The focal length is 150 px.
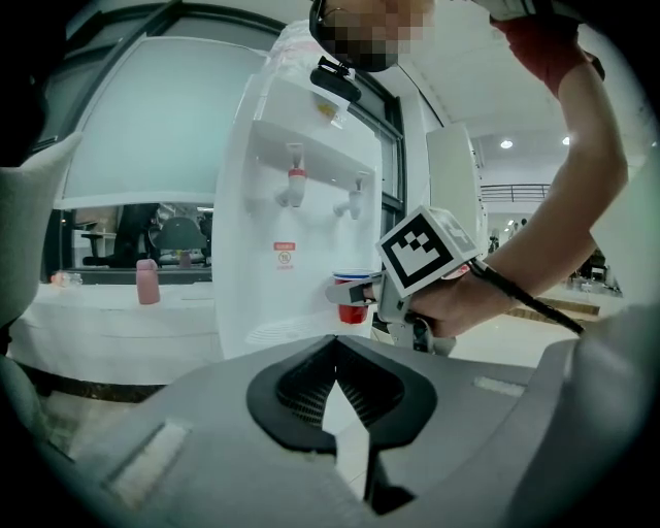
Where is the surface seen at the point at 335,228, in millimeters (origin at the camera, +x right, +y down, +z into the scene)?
(8, -61, 282)

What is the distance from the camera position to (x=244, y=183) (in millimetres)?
168

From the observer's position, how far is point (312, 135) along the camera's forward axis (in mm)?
195

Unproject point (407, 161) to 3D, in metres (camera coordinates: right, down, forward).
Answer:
(0.817, -1.071, 1.401)

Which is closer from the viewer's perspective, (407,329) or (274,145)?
(407,329)

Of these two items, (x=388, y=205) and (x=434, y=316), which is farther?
(x=388, y=205)

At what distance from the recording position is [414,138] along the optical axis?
130.8cm

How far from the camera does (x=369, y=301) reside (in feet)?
0.635

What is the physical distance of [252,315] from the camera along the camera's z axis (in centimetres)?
19.5

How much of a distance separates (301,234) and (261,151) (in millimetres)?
136

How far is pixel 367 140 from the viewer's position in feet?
0.870

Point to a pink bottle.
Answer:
[146, 281]

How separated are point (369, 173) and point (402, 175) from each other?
1500 mm

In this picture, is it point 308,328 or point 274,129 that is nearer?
point 274,129

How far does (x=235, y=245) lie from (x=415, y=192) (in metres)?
1.687

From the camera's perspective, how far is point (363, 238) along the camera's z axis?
1.041ft

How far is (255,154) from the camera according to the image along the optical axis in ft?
0.570

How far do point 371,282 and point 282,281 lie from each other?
0.131 meters
